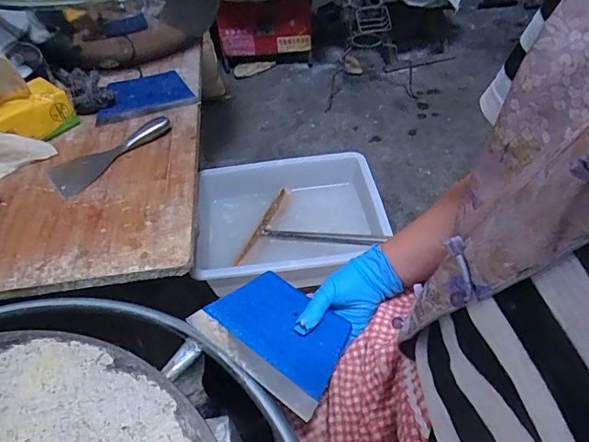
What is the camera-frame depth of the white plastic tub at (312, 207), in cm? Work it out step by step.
Opposite edges: (196, 241), (387, 215)
Physical size parallel to the image plane ~ 38.1 cm
Apparent size = sqrt((387 - 196)**2 + (241 - 215)**2) = 193 px
Focal length ~ 440 px
Depth = focal length * physical size / apparent size = 440 * 38.1 / 193 = 86.9 cm
